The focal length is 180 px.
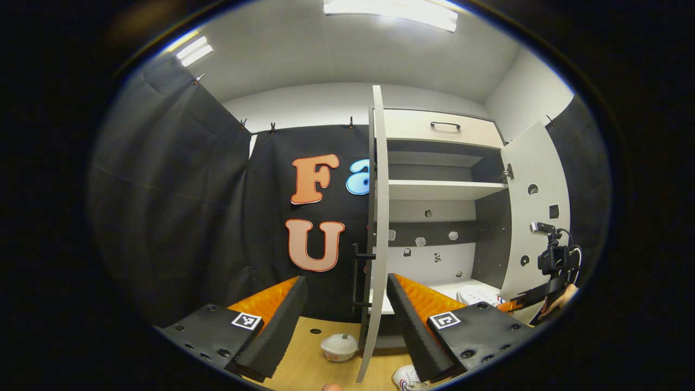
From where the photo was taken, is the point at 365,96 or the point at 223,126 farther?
the point at 365,96

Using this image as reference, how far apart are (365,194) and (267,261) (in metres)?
0.701

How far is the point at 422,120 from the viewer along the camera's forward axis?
1.667 feet

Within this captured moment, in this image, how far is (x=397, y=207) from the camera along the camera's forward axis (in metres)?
0.725

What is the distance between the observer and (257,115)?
1.954m

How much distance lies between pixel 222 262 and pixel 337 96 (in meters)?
2.323

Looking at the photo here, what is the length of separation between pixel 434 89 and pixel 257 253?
3.070m

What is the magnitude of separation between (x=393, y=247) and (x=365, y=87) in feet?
7.564

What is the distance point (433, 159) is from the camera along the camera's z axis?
25.66 inches

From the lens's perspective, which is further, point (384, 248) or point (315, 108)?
point (315, 108)

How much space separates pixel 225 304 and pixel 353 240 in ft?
2.676

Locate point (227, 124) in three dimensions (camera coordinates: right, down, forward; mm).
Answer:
(-718, -496, 776)

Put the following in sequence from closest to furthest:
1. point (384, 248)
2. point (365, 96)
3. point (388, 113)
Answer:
1. point (384, 248)
2. point (388, 113)
3. point (365, 96)

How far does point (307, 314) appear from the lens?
77.1 centimetres

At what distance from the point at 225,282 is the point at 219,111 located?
1.069 m

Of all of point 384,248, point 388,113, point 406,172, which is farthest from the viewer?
point 406,172

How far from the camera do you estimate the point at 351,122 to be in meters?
1.020

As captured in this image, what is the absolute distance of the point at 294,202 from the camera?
0.926 metres

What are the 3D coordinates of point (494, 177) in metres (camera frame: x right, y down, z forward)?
(0.596, -0.090, 0.514)

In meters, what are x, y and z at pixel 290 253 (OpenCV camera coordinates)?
(-0.310, 0.346, 0.866)

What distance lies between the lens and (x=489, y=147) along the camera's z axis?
0.467m

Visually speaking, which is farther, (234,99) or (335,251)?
(234,99)

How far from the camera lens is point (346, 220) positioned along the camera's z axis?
0.856 meters
